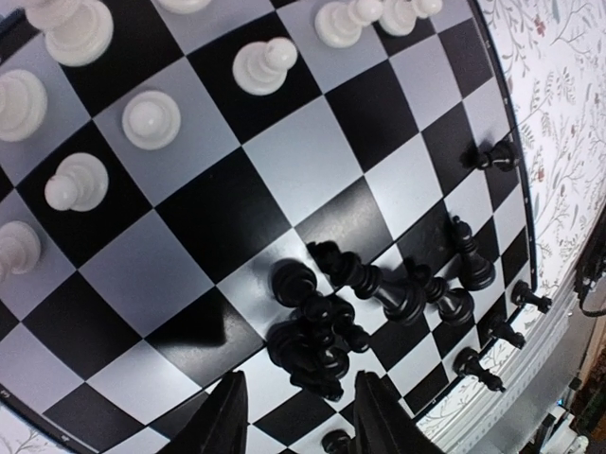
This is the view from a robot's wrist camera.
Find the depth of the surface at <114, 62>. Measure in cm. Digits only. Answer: 7.1
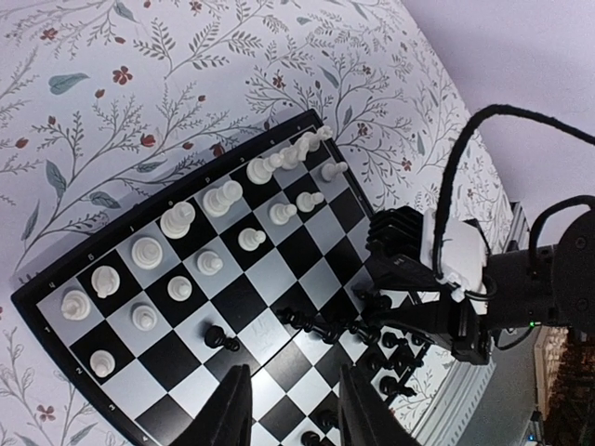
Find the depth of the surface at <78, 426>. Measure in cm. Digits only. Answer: 14.9
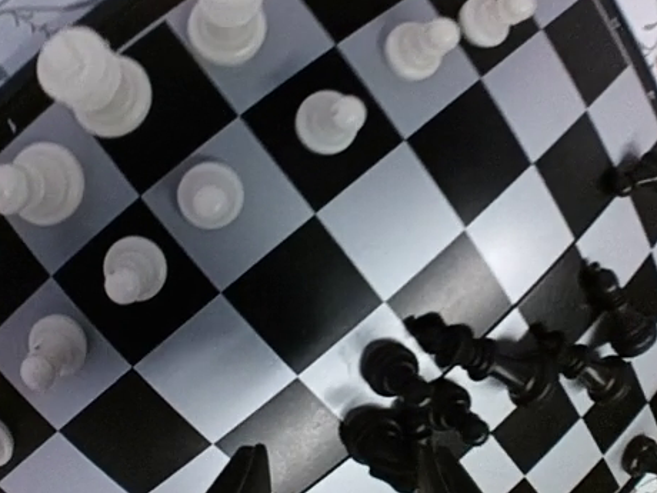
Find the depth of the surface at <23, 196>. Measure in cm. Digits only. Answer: 8.0
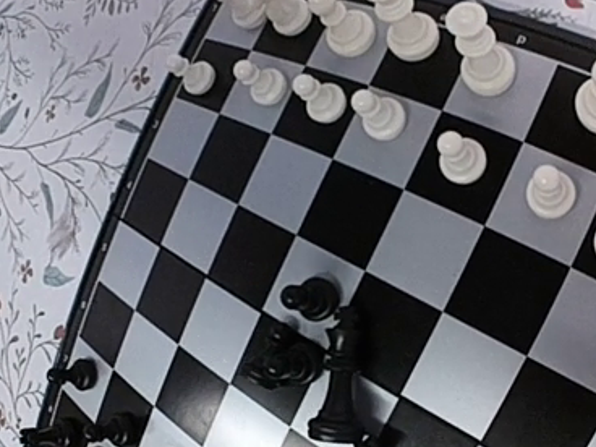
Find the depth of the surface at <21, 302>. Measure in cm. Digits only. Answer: 32.2
